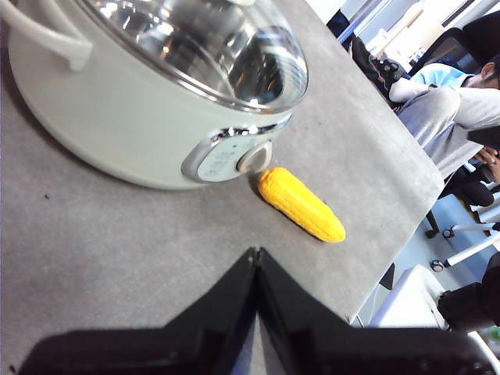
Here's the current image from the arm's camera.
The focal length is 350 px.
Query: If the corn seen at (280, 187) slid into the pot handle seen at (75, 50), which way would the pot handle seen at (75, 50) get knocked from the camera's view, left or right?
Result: Left.
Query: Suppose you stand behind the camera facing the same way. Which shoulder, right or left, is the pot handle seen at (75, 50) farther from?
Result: Right.
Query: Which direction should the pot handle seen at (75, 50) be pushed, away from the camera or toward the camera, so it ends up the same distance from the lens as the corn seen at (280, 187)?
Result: Away from the camera.
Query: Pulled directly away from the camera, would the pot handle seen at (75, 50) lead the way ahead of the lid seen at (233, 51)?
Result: No.
